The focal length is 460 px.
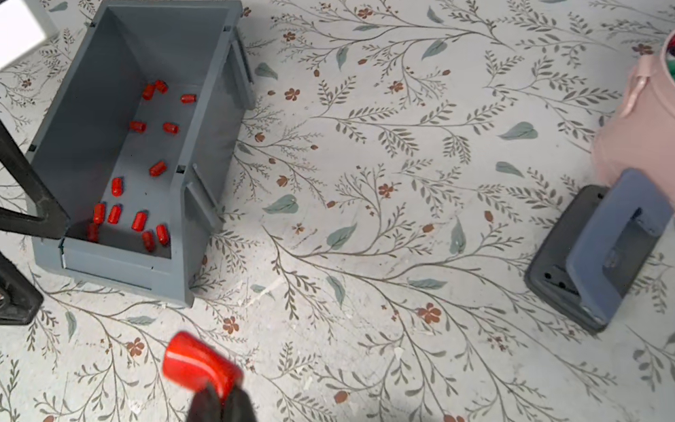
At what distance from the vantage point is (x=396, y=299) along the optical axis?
0.410m

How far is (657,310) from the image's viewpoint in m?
0.409

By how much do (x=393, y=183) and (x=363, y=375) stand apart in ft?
0.531

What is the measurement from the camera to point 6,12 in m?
0.153

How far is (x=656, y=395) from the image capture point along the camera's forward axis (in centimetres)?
38.6

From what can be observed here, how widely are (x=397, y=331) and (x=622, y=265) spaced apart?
0.535 ft

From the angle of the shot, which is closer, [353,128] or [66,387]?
[66,387]

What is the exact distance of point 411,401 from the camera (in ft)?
1.248

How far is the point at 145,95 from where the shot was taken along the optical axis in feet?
1.622

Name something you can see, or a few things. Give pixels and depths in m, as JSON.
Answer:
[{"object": "grey bin", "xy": [81, 124], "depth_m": 0.394}]

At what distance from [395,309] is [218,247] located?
6.47 inches

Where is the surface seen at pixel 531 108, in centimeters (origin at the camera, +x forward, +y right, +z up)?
(48.2, 17.6, 9.4)

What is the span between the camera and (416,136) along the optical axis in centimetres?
47.3

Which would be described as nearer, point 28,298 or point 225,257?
point 28,298

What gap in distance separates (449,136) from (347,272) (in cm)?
16.2

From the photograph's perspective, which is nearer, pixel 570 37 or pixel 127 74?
pixel 127 74

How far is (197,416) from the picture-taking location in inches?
3.33

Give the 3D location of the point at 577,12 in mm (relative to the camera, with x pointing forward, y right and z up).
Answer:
(526, 238, 194)
